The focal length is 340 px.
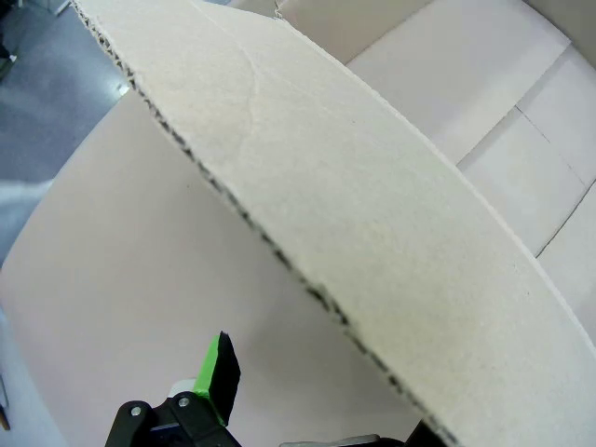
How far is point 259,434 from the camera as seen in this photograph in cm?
24.1

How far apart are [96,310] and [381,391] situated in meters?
0.272

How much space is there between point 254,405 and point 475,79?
326 mm

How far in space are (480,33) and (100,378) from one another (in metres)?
0.498

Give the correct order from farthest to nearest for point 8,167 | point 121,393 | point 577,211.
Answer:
point 8,167 → point 121,393 → point 577,211

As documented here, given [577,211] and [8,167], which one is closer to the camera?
[577,211]

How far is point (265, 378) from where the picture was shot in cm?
24.6

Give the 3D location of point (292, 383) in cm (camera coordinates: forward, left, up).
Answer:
(24.1, 0.3, -12.0)

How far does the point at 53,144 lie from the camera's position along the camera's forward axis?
5.002 ft

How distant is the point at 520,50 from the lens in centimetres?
23.1

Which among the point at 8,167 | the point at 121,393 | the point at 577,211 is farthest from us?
the point at 8,167

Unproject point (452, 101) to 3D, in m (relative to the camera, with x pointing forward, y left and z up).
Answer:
(0.240, -0.126, 0.102)

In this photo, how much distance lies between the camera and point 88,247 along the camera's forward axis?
0.978 ft

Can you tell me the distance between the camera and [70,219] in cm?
30.8

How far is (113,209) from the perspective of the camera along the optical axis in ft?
0.969

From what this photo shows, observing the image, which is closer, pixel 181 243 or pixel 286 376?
pixel 286 376

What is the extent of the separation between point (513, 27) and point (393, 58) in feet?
0.449

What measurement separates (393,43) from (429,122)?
0.269 feet

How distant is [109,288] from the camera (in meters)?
0.286

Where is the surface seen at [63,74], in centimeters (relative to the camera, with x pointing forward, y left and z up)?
(161.2, 146.6, 96.4)

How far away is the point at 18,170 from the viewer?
159.1 centimetres

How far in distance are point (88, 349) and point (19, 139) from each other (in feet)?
7.338

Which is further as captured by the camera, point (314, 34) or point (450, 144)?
point (450, 144)
